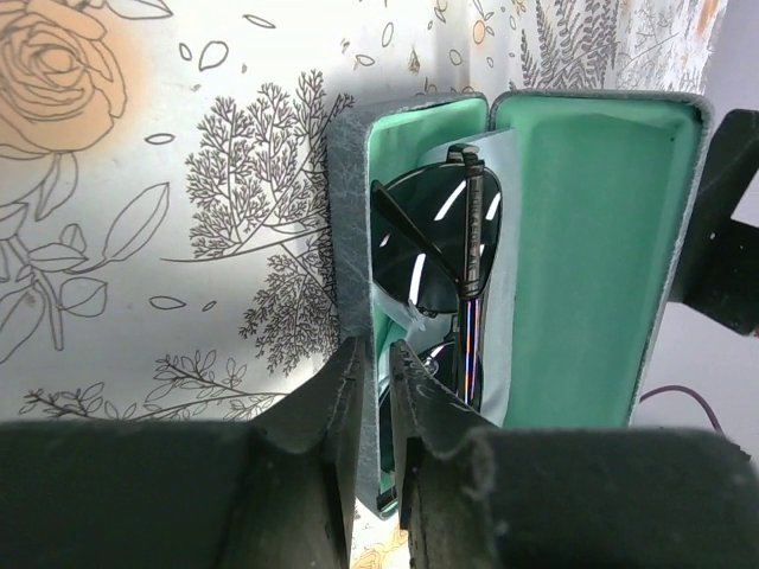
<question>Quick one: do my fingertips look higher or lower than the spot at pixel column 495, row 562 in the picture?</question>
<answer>higher</answer>
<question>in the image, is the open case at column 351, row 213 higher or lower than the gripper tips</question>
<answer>higher</answer>
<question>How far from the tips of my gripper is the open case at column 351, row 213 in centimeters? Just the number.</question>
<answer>4.5</answer>
